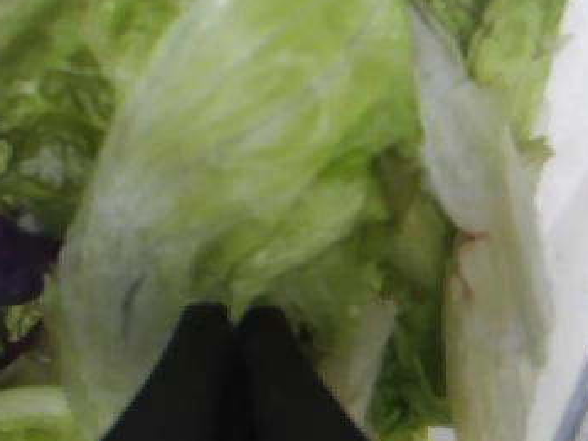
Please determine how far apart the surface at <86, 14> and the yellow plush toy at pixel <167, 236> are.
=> I can't tell, because I don't see any yellow plush toy.
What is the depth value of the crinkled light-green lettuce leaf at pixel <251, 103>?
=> Maybe 104 millimeters.
